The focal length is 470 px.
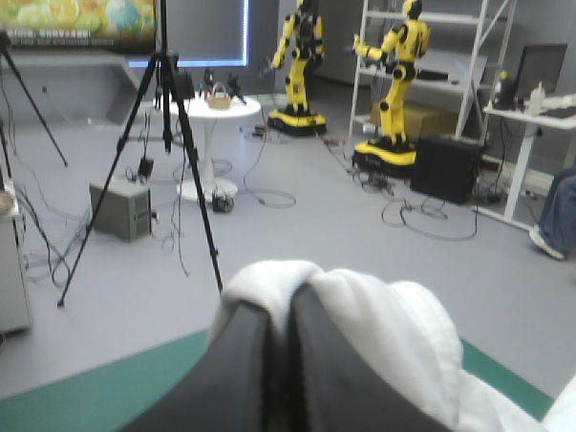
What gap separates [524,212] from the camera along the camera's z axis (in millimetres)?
3623

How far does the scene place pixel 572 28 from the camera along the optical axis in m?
3.820

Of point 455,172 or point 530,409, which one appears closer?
point 530,409

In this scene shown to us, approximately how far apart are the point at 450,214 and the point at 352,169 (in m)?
1.086

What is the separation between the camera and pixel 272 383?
0.327 ft

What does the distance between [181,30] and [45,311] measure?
4.048 m

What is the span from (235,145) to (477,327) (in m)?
3.160

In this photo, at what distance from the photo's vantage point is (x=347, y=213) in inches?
136.57

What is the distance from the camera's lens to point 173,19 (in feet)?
17.398

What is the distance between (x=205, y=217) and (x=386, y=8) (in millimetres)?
4015

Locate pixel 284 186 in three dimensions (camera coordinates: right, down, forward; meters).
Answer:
(-0.032, -0.240, 3.856)

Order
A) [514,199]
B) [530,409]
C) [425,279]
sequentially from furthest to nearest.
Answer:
1. [514,199]
2. [425,279]
3. [530,409]

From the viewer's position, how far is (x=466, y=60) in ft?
14.612

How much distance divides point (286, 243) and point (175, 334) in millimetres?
1006

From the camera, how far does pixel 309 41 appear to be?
514.3 cm

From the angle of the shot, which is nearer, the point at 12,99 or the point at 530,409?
the point at 530,409

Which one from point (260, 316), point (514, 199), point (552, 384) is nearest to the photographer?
point (260, 316)

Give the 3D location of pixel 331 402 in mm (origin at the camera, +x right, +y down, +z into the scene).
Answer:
(6, 27, 70)

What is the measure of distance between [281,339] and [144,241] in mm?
3041

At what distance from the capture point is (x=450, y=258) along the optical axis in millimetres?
2957

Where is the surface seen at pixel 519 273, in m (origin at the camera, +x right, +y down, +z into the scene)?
(1.346, 0.334, 2.828)

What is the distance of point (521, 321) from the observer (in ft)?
7.864

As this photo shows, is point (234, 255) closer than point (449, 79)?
Yes
